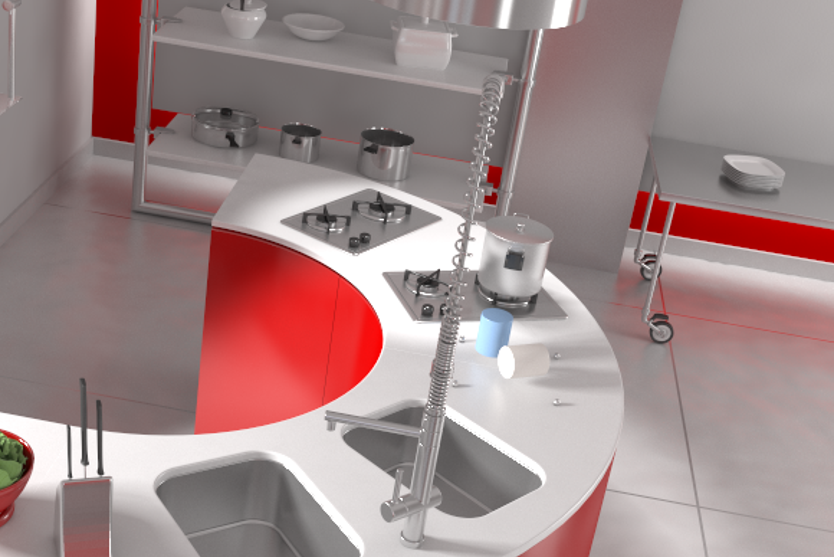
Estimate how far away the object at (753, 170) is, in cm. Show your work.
Edges: (721, 169), (783, 170)
Physical size: about 25.9 cm
Size in pixels = sqrt((783 - 721)^2 + (170 - 169)^2) = 62 px
Focal length: about 1280 px
Depth = focal length * physical size / size in pixels = 1280 * 25.9 / 62 = 534.7 cm
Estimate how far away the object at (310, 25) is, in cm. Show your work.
Edges: (283, 22), (343, 29)
Physical size: about 26.3 cm
Size in pixels = sqrt((343 - 283)^2 + (29 - 22)^2) = 60 px
Depth = focal length * physical size / size in pixels = 1280 * 26.3 / 60 = 561.1 cm
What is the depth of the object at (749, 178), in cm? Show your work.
Edges: (723, 177), (784, 175)
Physical size: about 25.3 cm
Size in pixels = sqrt((784 - 723)^2 + (177 - 175)^2) = 61 px
Depth = focal length * physical size / size in pixels = 1280 * 25.3 / 61 = 530.9 cm
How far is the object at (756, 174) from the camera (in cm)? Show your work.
Edges: (721, 166), (784, 175)
Physical size: about 26.6 cm
Size in pixels = sqrt((784 - 721)^2 + (175 - 166)^2) = 64 px
Depth = focal length * physical size / size in pixels = 1280 * 26.6 / 64 = 532.0 cm
